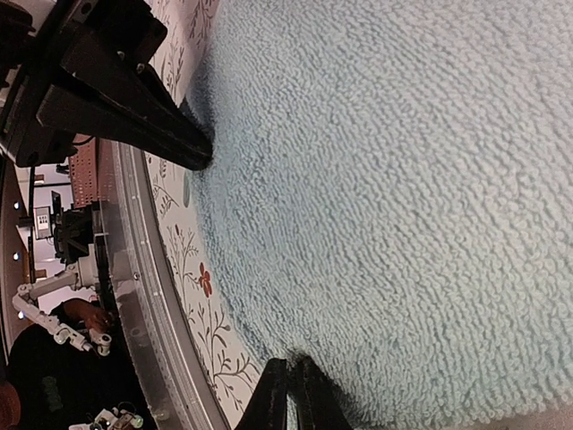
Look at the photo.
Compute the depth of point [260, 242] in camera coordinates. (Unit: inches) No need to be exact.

About 4 inches

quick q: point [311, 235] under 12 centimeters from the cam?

Yep

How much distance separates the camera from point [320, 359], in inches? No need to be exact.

About 3 inches

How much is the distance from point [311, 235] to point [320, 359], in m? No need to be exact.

About 0.04 meters

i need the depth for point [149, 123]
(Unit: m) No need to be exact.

About 0.11 meters

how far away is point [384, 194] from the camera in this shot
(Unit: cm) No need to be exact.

About 6 centimeters

